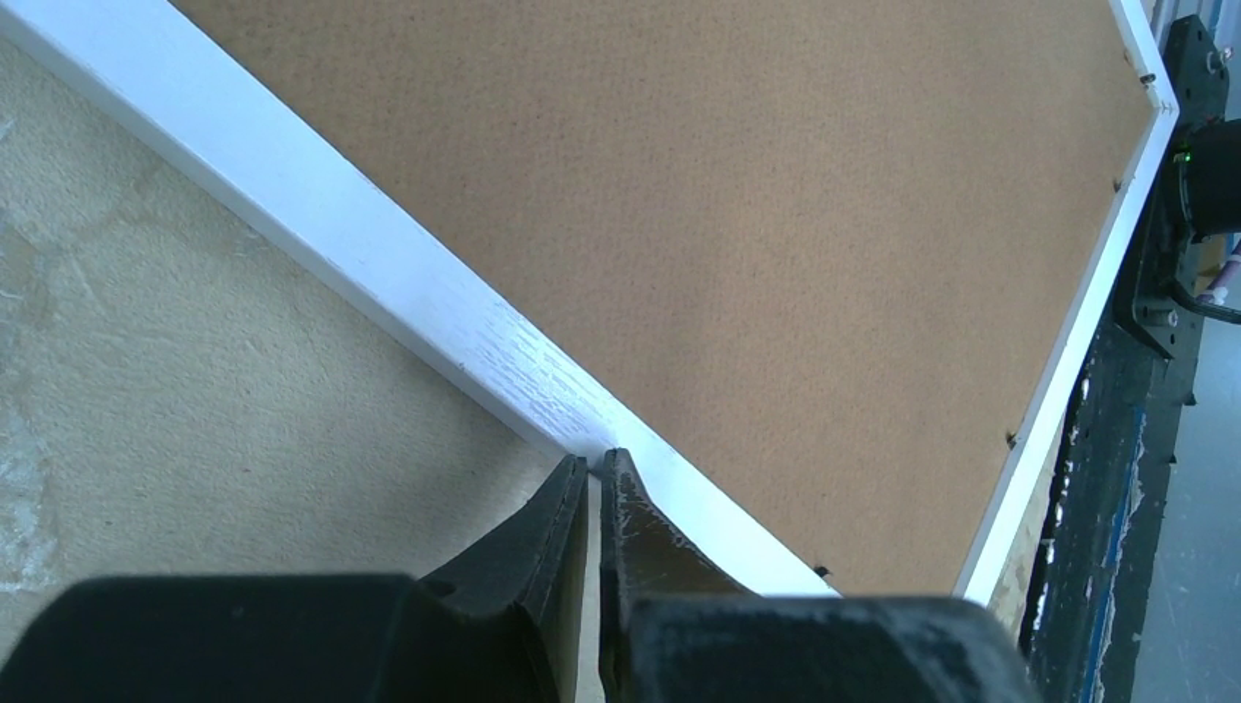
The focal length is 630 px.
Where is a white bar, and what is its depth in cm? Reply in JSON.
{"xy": [122, 47], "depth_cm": 11.3}
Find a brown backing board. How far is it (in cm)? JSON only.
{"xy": [773, 194], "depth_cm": 19.7}
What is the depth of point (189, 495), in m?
0.127
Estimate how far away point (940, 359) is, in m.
0.248
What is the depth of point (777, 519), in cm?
20.6
